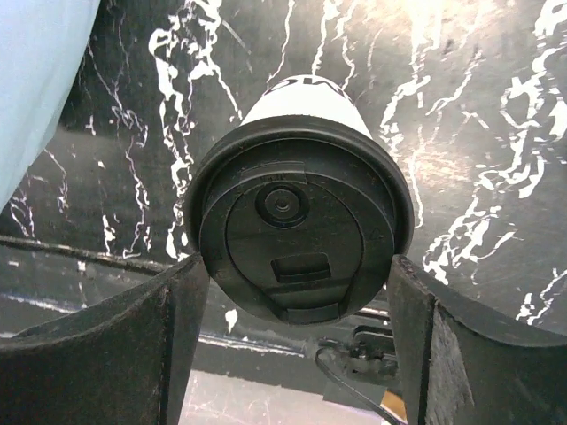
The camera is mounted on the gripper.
In the comparison between the surface at (458, 328) and the surface at (341, 331), the closer to the camera is the surface at (458, 328).
Between the surface at (511, 343) and the surface at (166, 297), the more distant from the lens is the surface at (166, 297).
By my estimate, the surface at (268, 80) is 12.0 in from the camera.
The extra depth of the surface at (275, 394) over the surface at (428, 389) is 13.8 in.
The Euclidean distance from the surface at (341, 331) to the surface at (275, 394) measures 4.8 in.
